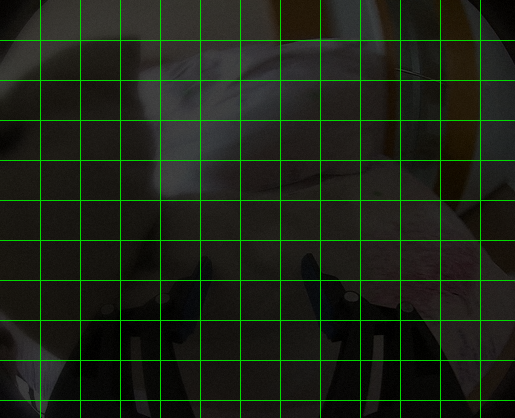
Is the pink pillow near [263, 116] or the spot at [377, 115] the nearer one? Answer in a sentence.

From the camera's viewpoint, the closer of the pink pillow near [263, 116] and the spot at [377, 115] is the pink pillow near [263, 116].

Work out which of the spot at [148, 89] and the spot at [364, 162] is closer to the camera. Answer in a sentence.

In the depth comparison of the spot at [148, 89] and the spot at [364, 162], the closer one is the spot at [148, 89].

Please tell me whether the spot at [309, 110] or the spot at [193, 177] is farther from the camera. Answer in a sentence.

Of the spot at [309, 110] and the spot at [193, 177], the more remote from the camera is the spot at [193, 177].

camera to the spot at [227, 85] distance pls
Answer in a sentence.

The spot at [227, 85] appears at a camera distance of 0.306 m.

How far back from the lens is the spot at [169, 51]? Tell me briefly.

The depth of the spot at [169, 51] is 0.345 m.

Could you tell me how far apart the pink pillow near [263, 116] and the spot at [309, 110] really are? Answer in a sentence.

The distance from the pink pillow near [263, 116] to the spot at [309, 110] is 0.082 m.

